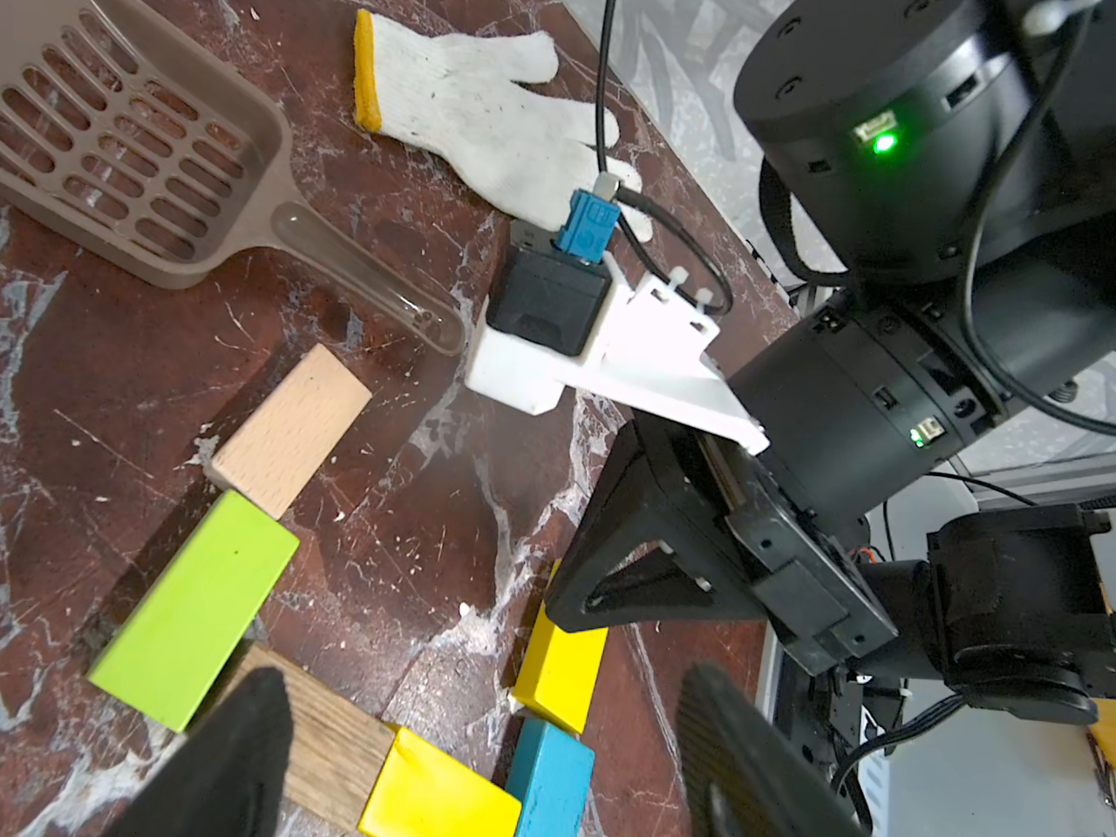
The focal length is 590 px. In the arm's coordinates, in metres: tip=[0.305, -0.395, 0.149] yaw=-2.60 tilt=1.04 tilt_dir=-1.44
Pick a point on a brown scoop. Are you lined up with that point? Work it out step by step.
Brown scoop: pixel (119, 134)
Spot straight below the gripper: (255, 679)
Offset right in the picture ~ -0.082 m
Offset up in the picture ~ 0.173 m
Picture right, in the arm's axes = (cos(yaw), sin(yaw)) = (cos(-2.60), sin(-2.60)) = (-0.857, -0.516)
Picture up, in the arm's axes = (-sin(yaw), cos(yaw)) = (0.516, -0.857)
Move = offset right * picture right + offset up * picture up = -0.082 * (-0.857, -0.516) + 0.173 * (0.516, -0.857) = (0.160, -0.106) m
New position = tip + move = (0.305, -0.395) + (0.160, -0.106) = (0.465, -0.501) m
Distance to move = sqrt(0.160**2 + (-0.106)**2) = 0.192 m
Lined up (within 0.02 m)? 0.192 >= 0.02, so no
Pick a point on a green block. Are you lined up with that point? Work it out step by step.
Green block: pixel (159, 664)
Spot straight below the gripper: (255, 679)
Offset right in the picture ~ -0.032 m
Offset up in the picture ~ 0.003 m
Picture right, in the arm's axes = (cos(yaw), sin(yaw)) = (cos(-2.60), sin(-2.60)) = (-0.857, -0.516)
Picture up, in the arm's axes = (-sin(yaw), cos(yaw)) = (0.516, -0.857)
Move = offset right * picture right + offset up * picture up = -0.032 * (-0.857, -0.516) + 0.003 * (0.516, -0.857) = (0.029, 0.014) m
New position = tip + move = (0.305, -0.395) + (0.029, 0.014) = (0.334, -0.381) m
Distance to move = sqrt(0.029**2 + 0.014**2) = 0.032 m
Lined up (within 0.02 m)? 0.032 >= 0.02, so no
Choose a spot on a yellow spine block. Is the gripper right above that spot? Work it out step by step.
Yellow spine block: pixel (561, 664)
Spot straight below the gripper: (255, 679)
Offset right in the picture ~ 0.122 m
Offset up in the picture ~ 0.003 m
Picture right, in the arm's axes = (cos(yaw), sin(yaw)) = (cos(-2.60), sin(-2.60)) = (-0.857, -0.516)
Picture up, in the arm's axes = (-sin(yaw), cos(yaw)) = (0.516, -0.857)
Move = offset right * picture right + offset up * picture up = 0.122 * (-0.857, -0.516) + 0.003 * (0.516, -0.857) = (-0.103, -0.066) m
New position = tip + move = (0.305, -0.395) + (-0.103, -0.066) = (0.202, -0.461) m
Distance to move = sqrt((-0.103)**2 + (-0.066)**2) = 0.122 m
Lined up (within 0.02 m)? 0.122 >= 0.02, so no
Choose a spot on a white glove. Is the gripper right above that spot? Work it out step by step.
White glove: pixel (438, 94)
Spot straight below the gripper: (255, 679)
Offset right in the picture ~ 0.049 m
Offset up in the picture ~ 0.268 m
Picture right, in the arm's axes = (cos(yaw), sin(yaw)) = (cos(-2.60), sin(-2.60)) = (-0.857, -0.516)
Picture up, in the arm's axes = (-sin(yaw), cos(yaw)) = (0.516, -0.857)
Move = offset right * picture right + offset up * picture up = 0.049 * (-0.857, -0.516) + 0.268 * (0.516, -0.857) = (0.096, -0.255) m
New position = tip + move = (0.305, -0.395) + (0.096, -0.255) = (0.401, -0.650) m
Distance to move = sqrt(0.096**2 + (-0.255)**2) = 0.272 m
Lined up (within 0.02 m)? 0.272 >= 0.02, so no
